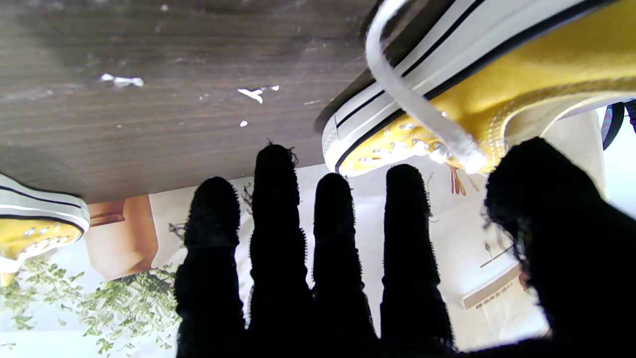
Q1. How far off is point (163, 288) from whoever took this picture? Measure in inches.
A1. 15.3

Q2. I'd like the distance from the camera to point (109, 237). Measure in inches.
A2. 14.4

Q3. Give the depth of point (97, 309) relative to the camera. Measure in inches.
A3. 13.8

